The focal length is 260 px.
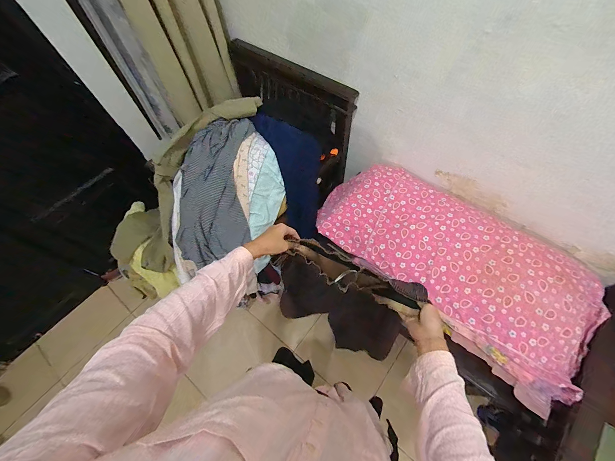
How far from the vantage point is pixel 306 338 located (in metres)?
1.357

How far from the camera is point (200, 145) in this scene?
903 mm

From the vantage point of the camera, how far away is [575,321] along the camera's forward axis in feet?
2.331

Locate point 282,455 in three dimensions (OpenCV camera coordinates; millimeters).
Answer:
(-26, 230, 271)

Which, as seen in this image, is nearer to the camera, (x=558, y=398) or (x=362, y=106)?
(x=558, y=398)

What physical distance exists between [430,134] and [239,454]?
3.486 ft

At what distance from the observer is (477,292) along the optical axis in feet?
2.560

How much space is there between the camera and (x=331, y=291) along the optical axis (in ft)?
4.344

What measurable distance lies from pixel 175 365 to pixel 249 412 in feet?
0.499

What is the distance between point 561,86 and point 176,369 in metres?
1.023

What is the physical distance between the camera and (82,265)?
4.709ft

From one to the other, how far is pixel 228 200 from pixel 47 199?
799 mm

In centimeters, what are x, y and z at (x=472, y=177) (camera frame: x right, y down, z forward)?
(59.0, -19.0, 94.5)

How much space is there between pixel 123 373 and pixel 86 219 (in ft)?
4.378

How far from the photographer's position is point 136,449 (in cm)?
23.1

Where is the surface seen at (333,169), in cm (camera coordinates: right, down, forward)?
(11.3, -26.8, 116.7)

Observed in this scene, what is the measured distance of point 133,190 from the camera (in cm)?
137.8

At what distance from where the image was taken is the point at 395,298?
0.541 m

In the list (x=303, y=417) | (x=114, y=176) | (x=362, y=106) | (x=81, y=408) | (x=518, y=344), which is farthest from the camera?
(x=114, y=176)

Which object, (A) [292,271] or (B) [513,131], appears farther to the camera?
(A) [292,271]

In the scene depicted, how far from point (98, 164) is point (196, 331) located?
109.2cm

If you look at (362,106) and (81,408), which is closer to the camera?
(81,408)

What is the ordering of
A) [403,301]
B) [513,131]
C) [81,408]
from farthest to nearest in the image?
1. [513,131]
2. [403,301]
3. [81,408]
